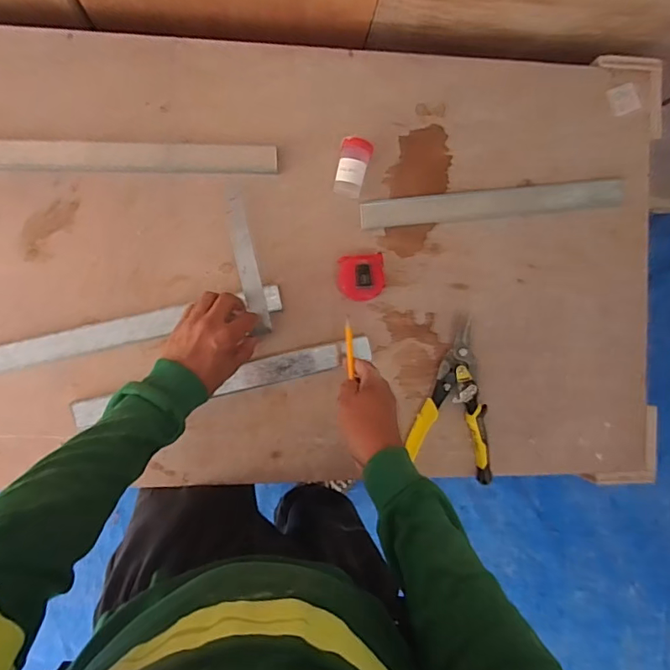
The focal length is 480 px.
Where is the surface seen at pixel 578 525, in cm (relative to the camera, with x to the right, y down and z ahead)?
(71.1, 55.6, 141.3)

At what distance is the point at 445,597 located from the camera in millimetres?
405

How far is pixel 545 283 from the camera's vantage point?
69.7 centimetres

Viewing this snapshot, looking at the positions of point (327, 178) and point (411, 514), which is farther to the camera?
point (327, 178)

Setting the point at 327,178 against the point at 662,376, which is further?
the point at 662,376

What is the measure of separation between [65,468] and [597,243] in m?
0.724

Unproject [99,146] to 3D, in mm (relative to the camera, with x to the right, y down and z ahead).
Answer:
(-295, -236, 605)

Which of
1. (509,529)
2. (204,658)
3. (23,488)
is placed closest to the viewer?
(204,658)

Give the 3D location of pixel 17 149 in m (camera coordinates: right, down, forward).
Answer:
(-0.392, -0.228, 0.596)

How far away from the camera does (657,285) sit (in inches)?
59.71

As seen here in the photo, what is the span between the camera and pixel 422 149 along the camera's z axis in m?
0.677

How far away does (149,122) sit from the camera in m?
0.644

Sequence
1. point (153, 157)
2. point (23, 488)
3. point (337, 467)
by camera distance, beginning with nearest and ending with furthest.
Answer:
point (23, 488)
point (153, 157)
point (337, 467)

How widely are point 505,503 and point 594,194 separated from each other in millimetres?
980

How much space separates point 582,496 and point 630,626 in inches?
16.19

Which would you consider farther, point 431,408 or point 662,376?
point 662,376

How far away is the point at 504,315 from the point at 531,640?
426mm

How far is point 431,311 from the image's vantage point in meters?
0.679

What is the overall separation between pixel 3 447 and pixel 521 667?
0.634m

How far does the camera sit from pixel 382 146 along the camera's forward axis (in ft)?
2.192

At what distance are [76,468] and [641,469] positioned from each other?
0.746 meters

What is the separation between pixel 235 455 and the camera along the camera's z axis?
650mm

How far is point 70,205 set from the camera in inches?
24.32
